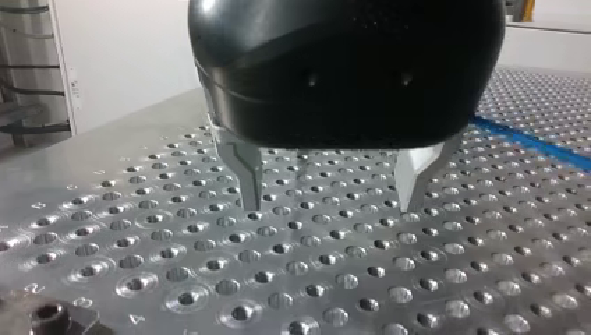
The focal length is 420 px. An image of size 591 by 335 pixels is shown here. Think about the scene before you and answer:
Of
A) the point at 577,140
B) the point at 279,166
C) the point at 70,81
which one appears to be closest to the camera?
the point at 279,166

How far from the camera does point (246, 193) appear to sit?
163mm

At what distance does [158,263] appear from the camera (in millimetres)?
164

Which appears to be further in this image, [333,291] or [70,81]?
[70,81]

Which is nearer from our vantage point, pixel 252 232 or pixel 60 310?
pixel 60 310

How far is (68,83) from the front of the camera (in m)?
1.510

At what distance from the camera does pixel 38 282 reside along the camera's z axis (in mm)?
149

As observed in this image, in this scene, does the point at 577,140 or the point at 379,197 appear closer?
the point at 379,197

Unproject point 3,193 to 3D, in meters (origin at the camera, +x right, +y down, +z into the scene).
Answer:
(-0.142, 0.006, 0.203)

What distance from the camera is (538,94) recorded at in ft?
1.583

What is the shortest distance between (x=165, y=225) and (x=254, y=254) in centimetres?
4.5

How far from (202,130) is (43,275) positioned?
0.164m

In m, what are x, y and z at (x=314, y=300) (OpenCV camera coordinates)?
(0.005, 0.043, 0.151)

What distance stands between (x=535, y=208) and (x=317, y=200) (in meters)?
0.117

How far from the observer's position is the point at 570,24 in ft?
3.410

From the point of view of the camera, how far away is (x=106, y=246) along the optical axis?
17.1 centimetres

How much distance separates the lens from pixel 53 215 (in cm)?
18.8

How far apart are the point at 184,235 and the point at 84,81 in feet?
5.008

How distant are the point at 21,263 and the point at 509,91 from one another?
494 millimetres

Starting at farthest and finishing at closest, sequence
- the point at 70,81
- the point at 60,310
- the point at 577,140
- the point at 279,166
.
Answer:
the point at 70,81
the point at 577,140
the point at 279,166
the point at 60,310

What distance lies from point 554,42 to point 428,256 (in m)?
1.069

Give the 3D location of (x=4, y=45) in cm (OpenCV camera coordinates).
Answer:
(-117.9, -54.0, 168.6)

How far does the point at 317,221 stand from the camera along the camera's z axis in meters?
0.202
